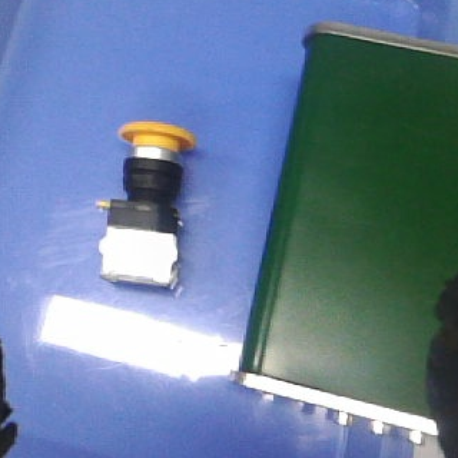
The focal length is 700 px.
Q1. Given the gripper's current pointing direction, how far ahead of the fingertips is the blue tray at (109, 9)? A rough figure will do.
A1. 30 centimeters.

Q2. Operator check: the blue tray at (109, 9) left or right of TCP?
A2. Left.

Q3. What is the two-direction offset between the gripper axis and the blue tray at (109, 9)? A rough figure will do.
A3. Left: 5 centimeters; up: 4 centimeters.

